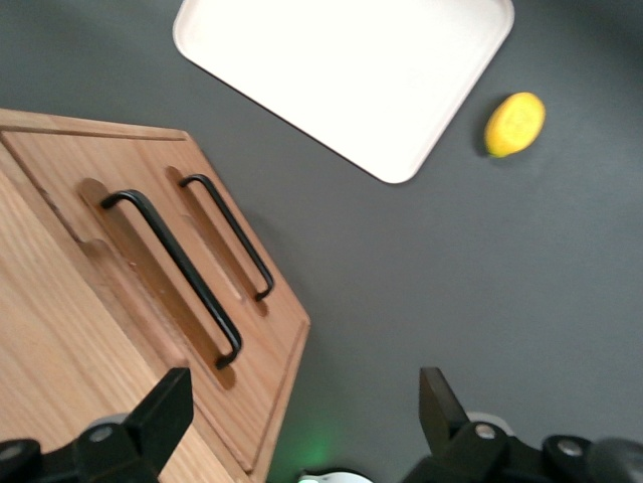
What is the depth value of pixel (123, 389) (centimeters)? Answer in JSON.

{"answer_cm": 26.9}

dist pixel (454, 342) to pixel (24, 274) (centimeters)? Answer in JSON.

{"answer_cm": 54.4}

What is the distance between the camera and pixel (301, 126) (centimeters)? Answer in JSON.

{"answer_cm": 54.0}

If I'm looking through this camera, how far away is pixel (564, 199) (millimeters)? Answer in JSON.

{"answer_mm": 529}

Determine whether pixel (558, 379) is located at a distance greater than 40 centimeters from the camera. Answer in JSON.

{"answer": true}

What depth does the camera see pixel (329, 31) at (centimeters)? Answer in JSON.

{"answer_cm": 50.8}

